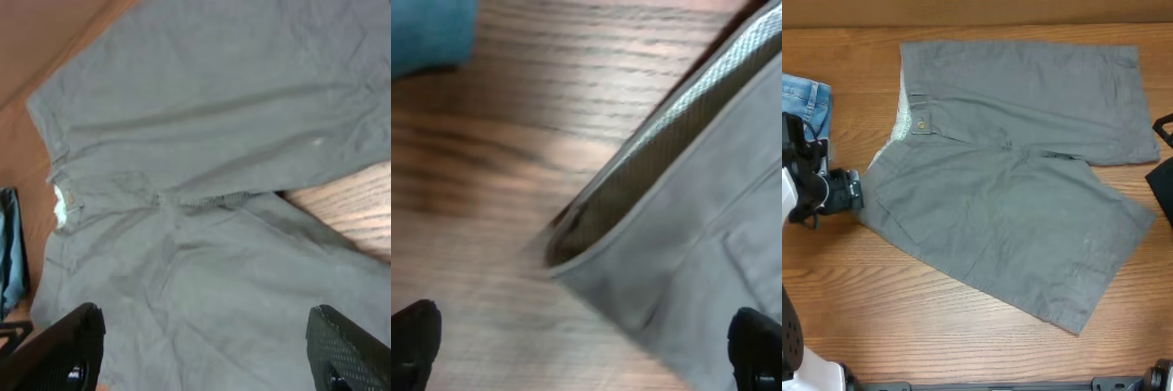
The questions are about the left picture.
How far is the grey shorts at [229, 163] beyond where the jaws currently end, along the gripper axis? Reply in plain English. Answer: Along the gripper's pointing direction, the grey shorts at [229, 163] lies ahead of the fingertips by 285 millimetres.
How far should you strafe to line up with the grey shorts at [229, 163]? Reply in plain English. Answer: With respect to the gripper tips, the lateral displacement of the grey shorts at [229, 163] is 25 millimetres right.
